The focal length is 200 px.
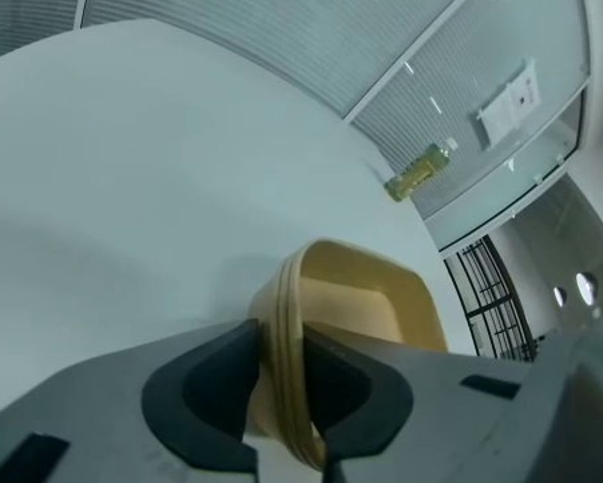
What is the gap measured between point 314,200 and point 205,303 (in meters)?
0.203

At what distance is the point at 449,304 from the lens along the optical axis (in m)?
0.466

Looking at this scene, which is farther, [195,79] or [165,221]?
[195,79]

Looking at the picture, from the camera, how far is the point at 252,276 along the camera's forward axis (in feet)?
0.525

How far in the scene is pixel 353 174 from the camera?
17.08 inches

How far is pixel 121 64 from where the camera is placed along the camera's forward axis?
160mm

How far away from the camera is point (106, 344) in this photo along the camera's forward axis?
0.074 meters

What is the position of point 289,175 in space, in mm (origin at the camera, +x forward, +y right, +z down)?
(269, -15, -91)

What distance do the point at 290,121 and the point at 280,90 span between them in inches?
7.24

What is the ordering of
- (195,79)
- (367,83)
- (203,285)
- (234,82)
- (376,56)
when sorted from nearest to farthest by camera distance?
(203,285), (195,79), (234,82), (376,56), (367,83)

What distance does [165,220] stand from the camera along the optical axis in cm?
13.1

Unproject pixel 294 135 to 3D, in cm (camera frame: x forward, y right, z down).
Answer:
(35.2, -0.8, -19.9)

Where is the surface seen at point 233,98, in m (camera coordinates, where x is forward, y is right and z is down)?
(0.289, -0.113, -0.252)

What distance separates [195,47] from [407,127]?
89.4 centimetres

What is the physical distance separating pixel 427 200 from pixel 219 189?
58.71 inches

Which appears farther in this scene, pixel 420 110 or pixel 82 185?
pixel 420 110

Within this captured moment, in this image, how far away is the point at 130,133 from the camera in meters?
0.137

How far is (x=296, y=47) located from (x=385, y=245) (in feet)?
2.185

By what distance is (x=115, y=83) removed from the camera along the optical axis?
14.3 cm

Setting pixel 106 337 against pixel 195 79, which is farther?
pixel 195 79

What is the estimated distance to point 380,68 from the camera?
58.6 cm

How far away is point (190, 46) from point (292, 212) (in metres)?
0.517

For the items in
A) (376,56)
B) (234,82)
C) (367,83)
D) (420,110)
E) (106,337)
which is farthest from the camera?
(420,110)
